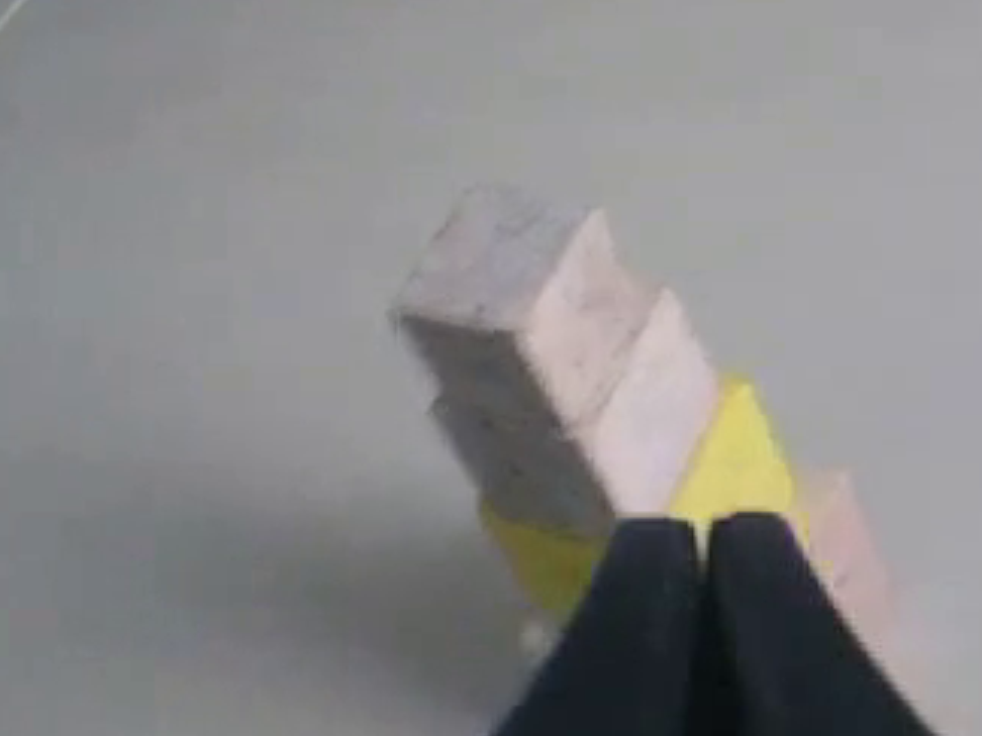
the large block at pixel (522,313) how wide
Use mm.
roughly 55 mm
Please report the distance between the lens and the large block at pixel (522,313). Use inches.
roughly 13.2 in
